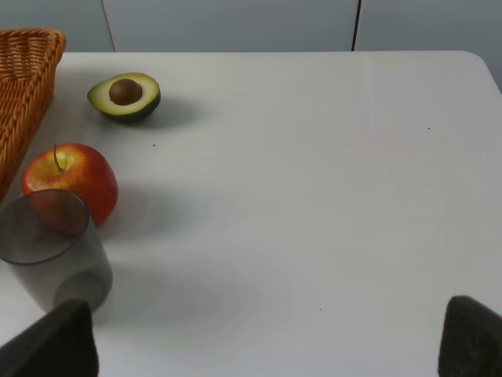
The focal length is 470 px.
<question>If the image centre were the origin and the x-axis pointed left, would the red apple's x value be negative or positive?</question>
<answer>positive</answer>
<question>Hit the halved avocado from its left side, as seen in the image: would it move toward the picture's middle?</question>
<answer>yes</answer>
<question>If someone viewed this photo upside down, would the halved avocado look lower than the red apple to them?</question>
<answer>yes</answer>
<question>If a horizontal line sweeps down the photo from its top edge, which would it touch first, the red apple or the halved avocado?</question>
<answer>the halved avocado</answer>
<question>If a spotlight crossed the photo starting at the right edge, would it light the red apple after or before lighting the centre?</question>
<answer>after</answer>
